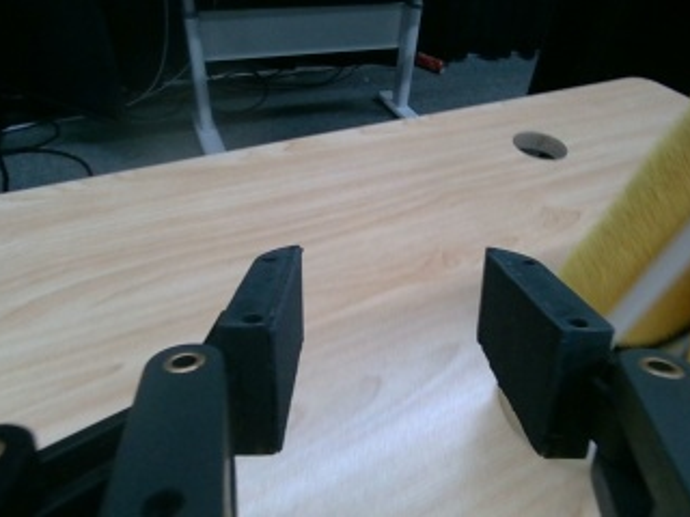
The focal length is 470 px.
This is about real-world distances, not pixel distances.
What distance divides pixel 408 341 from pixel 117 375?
5.92 inches

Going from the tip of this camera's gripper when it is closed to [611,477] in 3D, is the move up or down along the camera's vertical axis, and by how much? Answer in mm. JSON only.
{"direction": "down", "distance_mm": 24}

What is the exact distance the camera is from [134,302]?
265 mm

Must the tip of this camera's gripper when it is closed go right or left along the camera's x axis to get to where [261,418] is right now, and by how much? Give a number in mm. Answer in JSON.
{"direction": "left", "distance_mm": 24}

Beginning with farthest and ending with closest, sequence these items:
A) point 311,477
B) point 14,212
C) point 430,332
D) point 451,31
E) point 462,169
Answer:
point 451,31, point 462,169, point 14,212, point 430,332, point 311,477

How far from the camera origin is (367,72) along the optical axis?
2.066 meters

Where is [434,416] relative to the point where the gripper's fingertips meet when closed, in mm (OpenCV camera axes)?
(33, 69, 113)

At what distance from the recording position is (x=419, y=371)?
0.803 feet

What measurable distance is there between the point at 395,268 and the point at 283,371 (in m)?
0.223

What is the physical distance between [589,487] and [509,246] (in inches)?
6.31

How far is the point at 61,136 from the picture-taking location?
5.050 feet

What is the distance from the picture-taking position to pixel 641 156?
16.81 inches

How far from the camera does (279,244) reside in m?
0.307

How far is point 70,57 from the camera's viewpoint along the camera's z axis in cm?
128.0

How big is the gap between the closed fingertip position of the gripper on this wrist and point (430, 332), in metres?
0.159

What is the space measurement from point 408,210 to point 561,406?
0.276 m

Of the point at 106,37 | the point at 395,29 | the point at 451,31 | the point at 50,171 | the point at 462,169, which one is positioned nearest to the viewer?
the point at 462,169

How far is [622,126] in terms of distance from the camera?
467 mm

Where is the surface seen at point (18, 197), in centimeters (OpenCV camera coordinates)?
(-22.8, -4.3, 32.5)

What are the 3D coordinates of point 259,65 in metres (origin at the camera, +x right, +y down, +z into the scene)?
(-0.348, -0.788, 1.910)

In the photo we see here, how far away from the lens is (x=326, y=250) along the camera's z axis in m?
0.307

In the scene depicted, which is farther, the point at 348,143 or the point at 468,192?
the point at 348,143

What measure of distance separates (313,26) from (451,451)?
1.569 m

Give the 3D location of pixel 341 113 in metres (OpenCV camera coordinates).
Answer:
(-0.012, -0.555, 1.785)

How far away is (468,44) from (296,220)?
7.308 feet

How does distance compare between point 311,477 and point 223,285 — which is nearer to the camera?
point 311,477

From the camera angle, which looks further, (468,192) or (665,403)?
(468,192)
